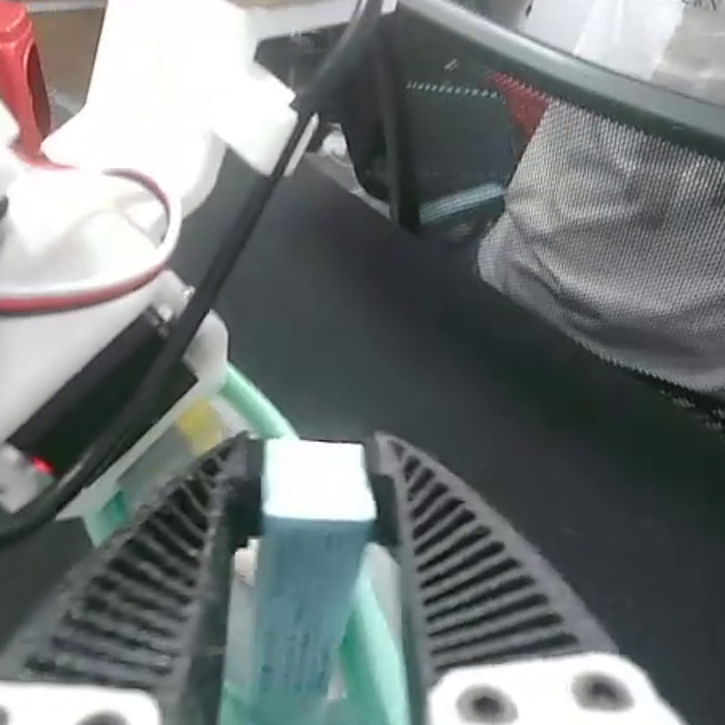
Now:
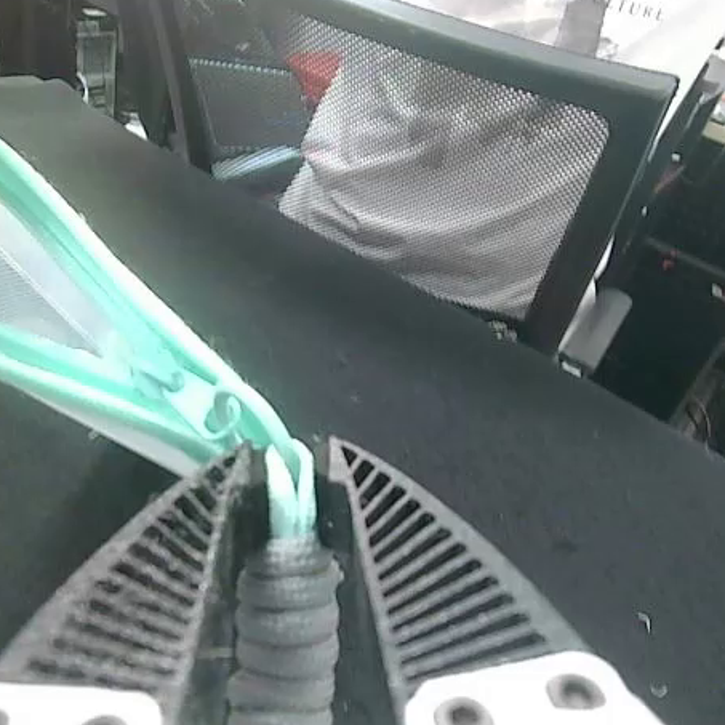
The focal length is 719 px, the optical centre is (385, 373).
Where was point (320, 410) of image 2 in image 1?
[519, 529]
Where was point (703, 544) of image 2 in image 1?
out of view
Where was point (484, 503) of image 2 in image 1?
[707, 672]
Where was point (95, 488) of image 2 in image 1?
hidden
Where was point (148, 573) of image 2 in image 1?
on the gripper
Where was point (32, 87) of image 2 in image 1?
hidden
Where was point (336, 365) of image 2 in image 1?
[537, 471]
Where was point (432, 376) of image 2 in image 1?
[646, 492]
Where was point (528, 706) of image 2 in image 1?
on the gripper
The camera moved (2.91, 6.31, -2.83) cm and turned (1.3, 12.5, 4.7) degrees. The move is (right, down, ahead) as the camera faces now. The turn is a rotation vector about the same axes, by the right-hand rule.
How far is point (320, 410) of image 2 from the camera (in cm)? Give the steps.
Match in image 1: (519, 529)
Lens distortion: small
Without the rotation = (519, 529) rotated by (-1.3, -12.5, -4.7) degrees = (374, 538)
Parallax in y = 538 - 410 = 128 px
Pixels from centre = 538 - 373 = 165 px
Depth = (focal length * move down - pixels from centre * move ahead) / parallax = (719 * 6.31 - 165 * (-2.83)) / 128 = (4536.89 - (-466.95)) / 128 = 5003.84 / 128 = 39.1 cm
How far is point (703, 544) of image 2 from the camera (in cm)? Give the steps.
Match in image 1: out of view, so can't triangulate
Depth by eye ~ 37.9 cm
